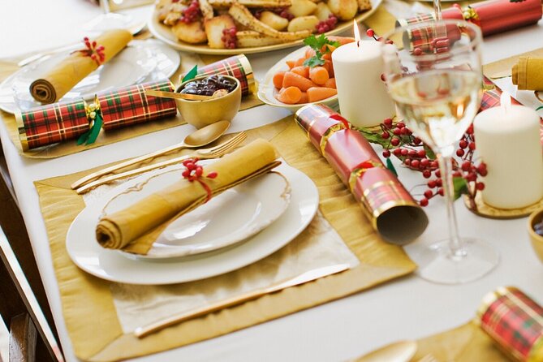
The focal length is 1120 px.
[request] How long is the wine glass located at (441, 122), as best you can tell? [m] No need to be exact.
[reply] About 0.24 metres.
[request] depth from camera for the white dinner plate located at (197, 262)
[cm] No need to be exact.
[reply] It's about 113 centimetres away.
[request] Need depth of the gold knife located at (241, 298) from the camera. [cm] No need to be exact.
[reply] Looks like 108 centimetres.
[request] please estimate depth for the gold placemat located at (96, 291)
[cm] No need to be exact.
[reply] About 113 centimetres from the camera.
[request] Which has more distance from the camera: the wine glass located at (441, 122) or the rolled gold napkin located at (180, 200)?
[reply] The rolled gold napkin is further away.
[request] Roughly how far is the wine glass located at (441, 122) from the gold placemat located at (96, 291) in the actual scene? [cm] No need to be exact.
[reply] That's roughly 39 centimetres.
